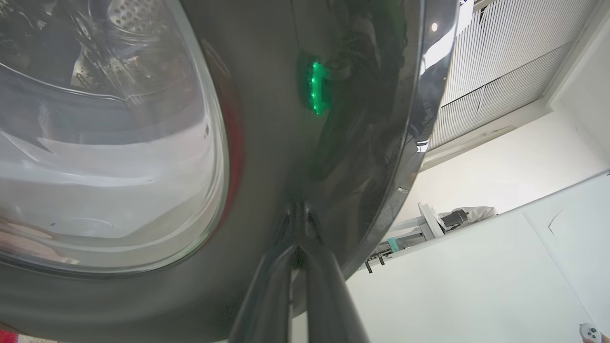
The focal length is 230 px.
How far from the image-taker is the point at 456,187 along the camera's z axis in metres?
1.98

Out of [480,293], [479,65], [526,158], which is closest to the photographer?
[480,293]

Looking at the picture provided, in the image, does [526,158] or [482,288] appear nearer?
[482,288]

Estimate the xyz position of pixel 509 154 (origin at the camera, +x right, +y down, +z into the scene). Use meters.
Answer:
(1.722, -0.097, 1.910)

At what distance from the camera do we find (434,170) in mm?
2140

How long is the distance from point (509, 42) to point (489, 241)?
121.3 cm

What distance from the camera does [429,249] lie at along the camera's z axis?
3.869ft

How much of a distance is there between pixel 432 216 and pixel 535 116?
1.53 m

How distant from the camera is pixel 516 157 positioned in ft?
6.16

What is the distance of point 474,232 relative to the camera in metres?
1.12

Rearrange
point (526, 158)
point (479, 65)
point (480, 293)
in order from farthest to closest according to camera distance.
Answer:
point (526, 158), point (479, 65), point (480, 293)

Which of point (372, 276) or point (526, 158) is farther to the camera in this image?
point (526, 158)

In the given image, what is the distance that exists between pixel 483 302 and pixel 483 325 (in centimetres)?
9.5

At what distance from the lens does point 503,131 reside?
2009 millimetres

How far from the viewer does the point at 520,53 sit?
1.45 m

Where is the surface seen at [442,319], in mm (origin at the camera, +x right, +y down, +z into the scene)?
(653, 733, 1080)

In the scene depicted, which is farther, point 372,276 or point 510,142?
point 510,142

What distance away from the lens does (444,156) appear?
7.125 feet

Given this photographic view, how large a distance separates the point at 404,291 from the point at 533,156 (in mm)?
1663

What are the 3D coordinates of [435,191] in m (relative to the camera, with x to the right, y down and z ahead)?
(1.160, 0.225, 2.050)

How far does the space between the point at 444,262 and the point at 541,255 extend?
0.40m

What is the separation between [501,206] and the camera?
176.8cm

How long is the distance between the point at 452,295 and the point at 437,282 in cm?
7.8
